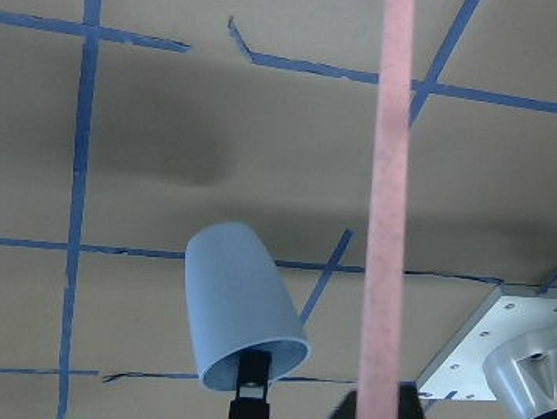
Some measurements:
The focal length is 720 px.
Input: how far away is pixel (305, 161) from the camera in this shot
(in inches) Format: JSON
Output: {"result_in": 23.0}
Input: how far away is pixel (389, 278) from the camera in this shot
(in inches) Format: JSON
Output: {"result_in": 5.5}
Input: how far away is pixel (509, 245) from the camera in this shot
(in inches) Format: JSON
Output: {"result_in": 27.7}
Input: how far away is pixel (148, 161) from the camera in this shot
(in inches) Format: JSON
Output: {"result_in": 22.4}
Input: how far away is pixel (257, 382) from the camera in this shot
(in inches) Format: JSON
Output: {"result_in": 21.9}
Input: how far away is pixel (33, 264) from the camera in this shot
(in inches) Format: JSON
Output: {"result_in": 26.2}
